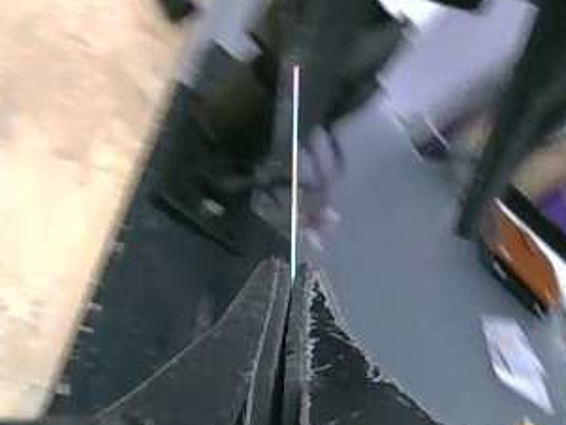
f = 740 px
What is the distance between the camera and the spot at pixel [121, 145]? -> Approximately 44.3 centimeters.
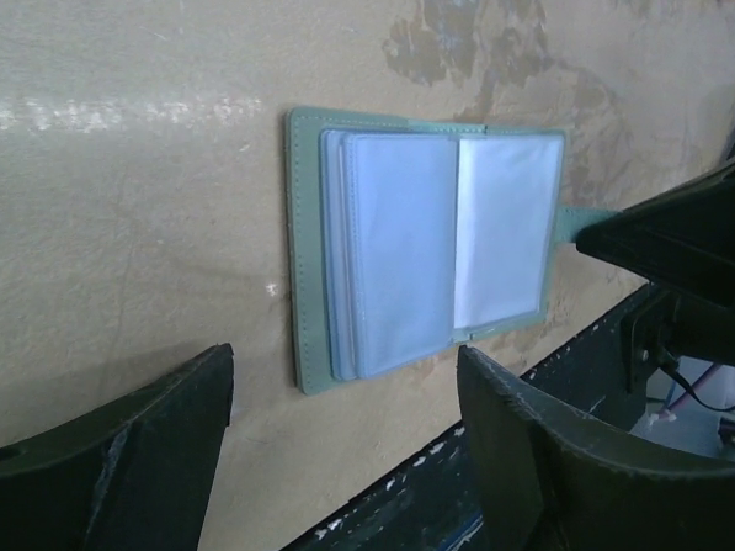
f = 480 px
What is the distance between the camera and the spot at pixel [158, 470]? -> Approximately 9.3 centimeters.
